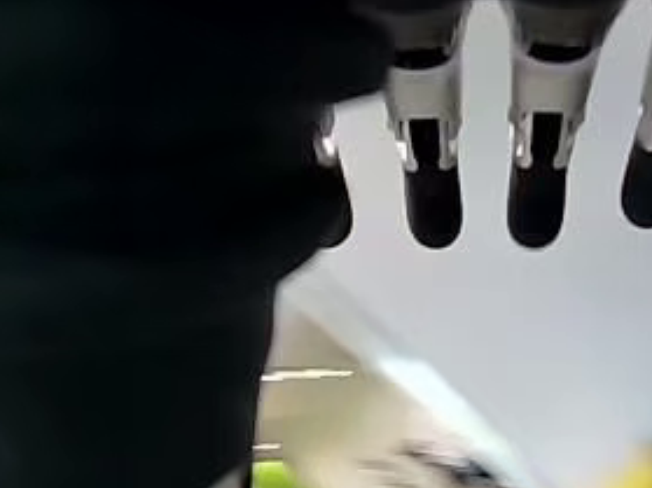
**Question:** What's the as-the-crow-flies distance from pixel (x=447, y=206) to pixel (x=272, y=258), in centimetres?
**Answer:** 13.8cm

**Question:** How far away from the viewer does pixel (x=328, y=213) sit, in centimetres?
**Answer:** 8.3cm

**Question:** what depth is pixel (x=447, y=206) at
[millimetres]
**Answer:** 201mm

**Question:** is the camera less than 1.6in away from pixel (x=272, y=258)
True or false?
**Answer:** False

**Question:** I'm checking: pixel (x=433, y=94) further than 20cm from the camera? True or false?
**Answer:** False

